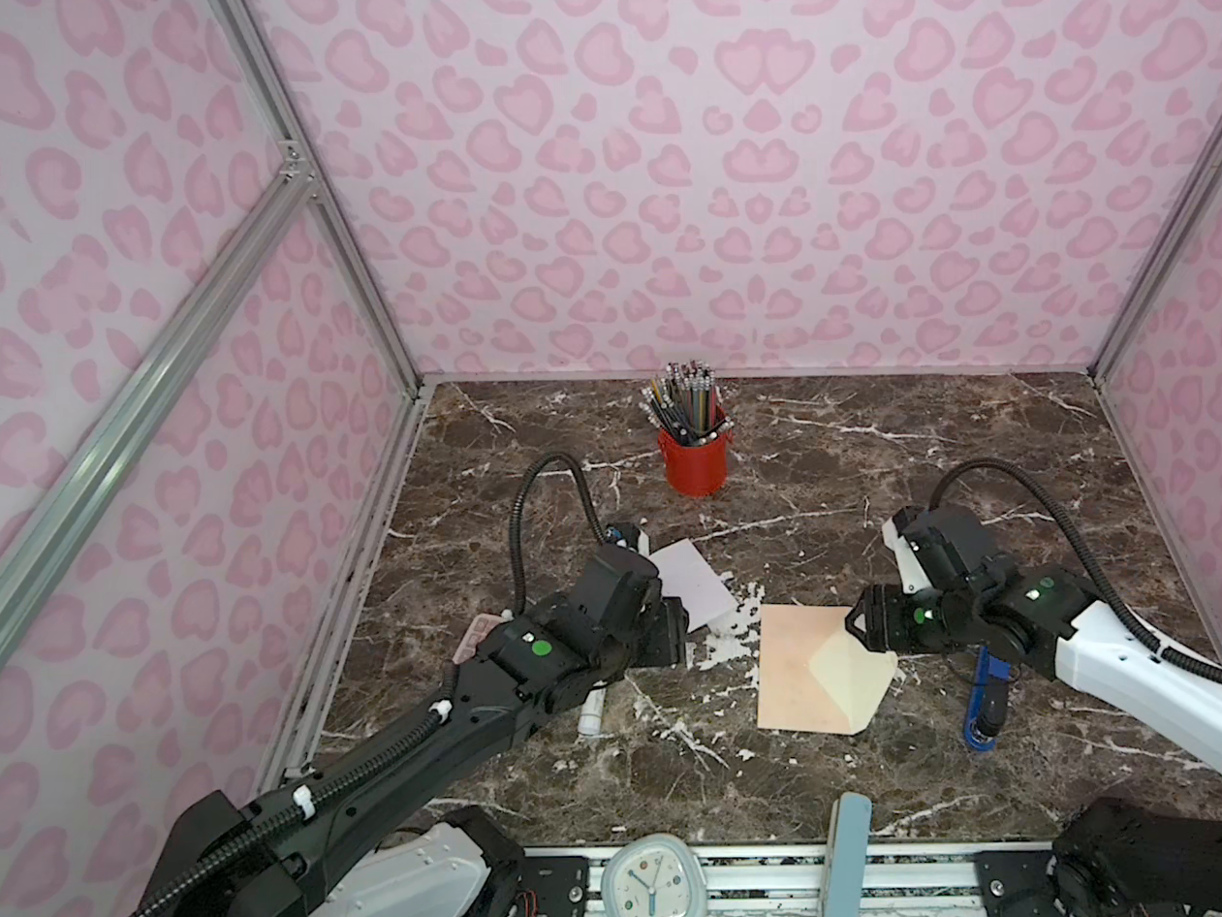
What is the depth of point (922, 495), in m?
1.07
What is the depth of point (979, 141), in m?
0.97
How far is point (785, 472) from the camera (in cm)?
110.7
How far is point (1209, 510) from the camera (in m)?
1.02
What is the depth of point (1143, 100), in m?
0.92
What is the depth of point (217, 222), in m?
0.82
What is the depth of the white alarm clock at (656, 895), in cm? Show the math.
Edges: (601, 895), (711, 895)
Actual size ≈ 11.1 cm
Size in pixels = 711 - 601 = 110 px
Focal length ≈ 730 px
Distance = focal length · actual size / size in pixels = 730 · 11.1 / 110 = 73.7 cm
